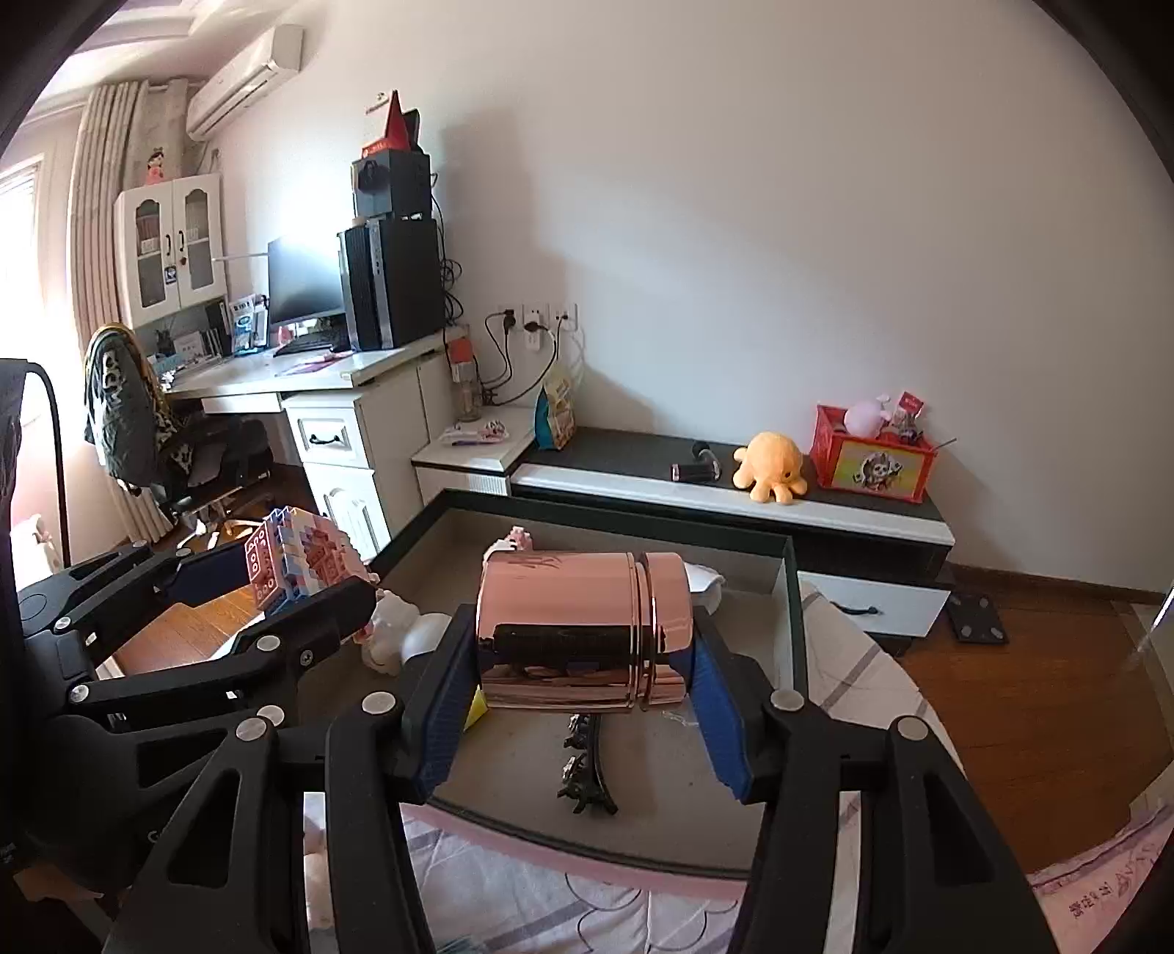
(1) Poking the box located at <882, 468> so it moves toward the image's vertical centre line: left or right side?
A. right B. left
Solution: A.
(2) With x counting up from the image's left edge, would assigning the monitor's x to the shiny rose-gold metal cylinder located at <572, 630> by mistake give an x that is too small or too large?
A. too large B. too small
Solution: B.
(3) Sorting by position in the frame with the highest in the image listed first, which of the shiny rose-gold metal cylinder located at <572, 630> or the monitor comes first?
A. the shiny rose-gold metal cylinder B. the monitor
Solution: B.
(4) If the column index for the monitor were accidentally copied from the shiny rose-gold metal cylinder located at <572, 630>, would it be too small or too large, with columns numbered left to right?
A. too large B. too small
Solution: A.
